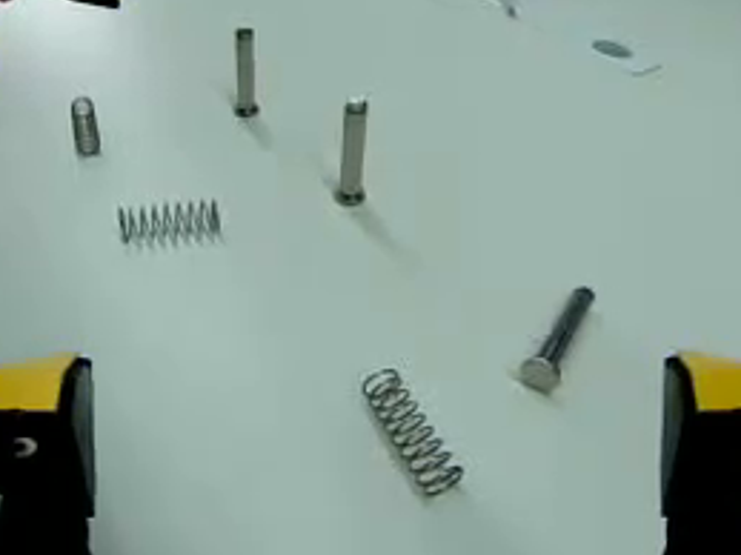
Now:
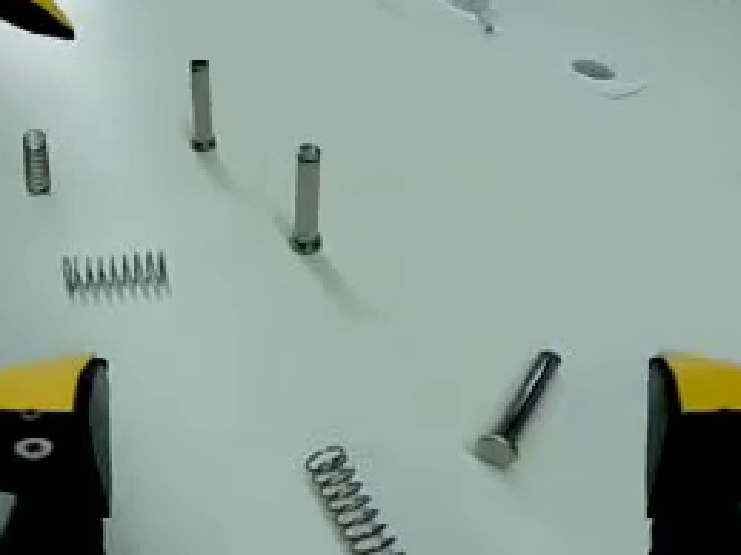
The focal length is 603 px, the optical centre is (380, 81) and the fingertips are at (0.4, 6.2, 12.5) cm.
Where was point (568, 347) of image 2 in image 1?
[599, 288]
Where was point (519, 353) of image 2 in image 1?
[554, 291]
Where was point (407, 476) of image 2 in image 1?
[457, 397]
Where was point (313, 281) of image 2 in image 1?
[357, 230]
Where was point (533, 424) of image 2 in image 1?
[572, 351]
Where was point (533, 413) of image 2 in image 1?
[572, 341]
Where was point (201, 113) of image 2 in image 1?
[245, 80]
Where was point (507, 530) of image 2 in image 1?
[548, 455]
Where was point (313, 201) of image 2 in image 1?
[358, 155]
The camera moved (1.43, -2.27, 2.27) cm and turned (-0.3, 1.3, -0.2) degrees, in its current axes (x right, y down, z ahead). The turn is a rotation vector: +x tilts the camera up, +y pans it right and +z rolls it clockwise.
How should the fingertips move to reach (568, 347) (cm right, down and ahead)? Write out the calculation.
Same point in image 1: (599, 288)
Lens distortion: too large to triangulate
Depth by eye ≈ 24.9 cm
Right of the camera ≈ 8.7 cm
Down from the camera ≈ 12.3 cm
Offset = (right, down, depth) - fingertips = (8.7, 12.3, 24.9) - (0.4, 6.2, 12.5) = (8.3, 6.1, 12.4) cm
Between the fingers? no
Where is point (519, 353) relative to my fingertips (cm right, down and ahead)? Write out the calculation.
Same point in image 1: (554, 291)
Lens distortion: too large to triangulate
Depth by eye ≈ 24.5 cm
Right of the camera ≈ 6.2 cm
Down from the camera ≈ 12.2 cm
Offset = (right, down, depth) - fingertips = (6.2, 12.2, 24.5) - (0.4, 6.2, 12.5) = (5.8, 6.0, 12.0) cm
Between the fingers? no
